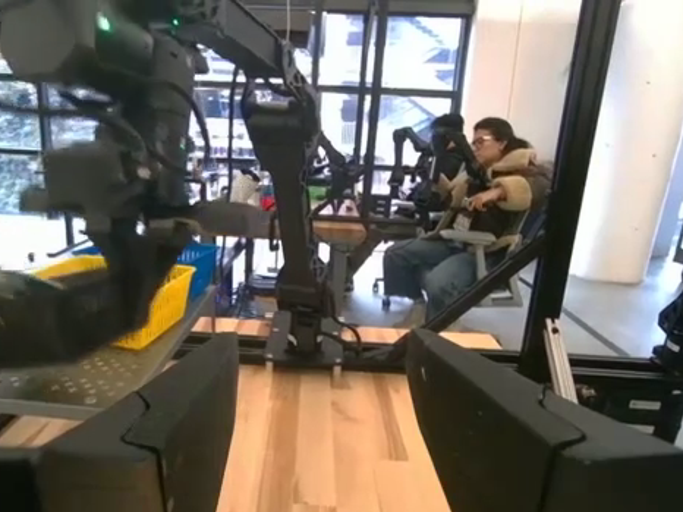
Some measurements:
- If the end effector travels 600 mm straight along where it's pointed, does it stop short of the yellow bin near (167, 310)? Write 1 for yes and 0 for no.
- 0
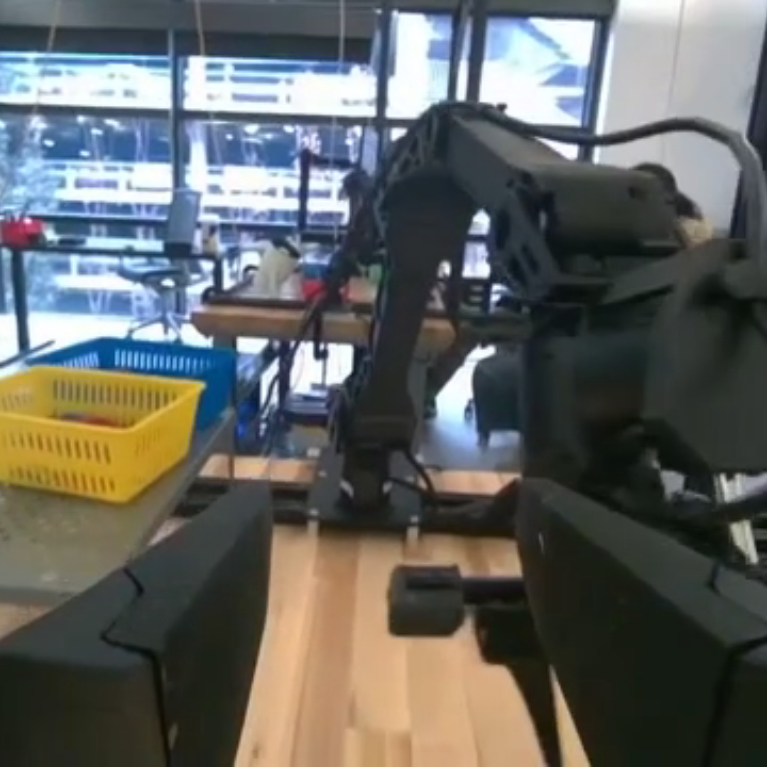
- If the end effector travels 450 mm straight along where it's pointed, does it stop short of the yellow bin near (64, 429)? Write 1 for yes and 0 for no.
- 0
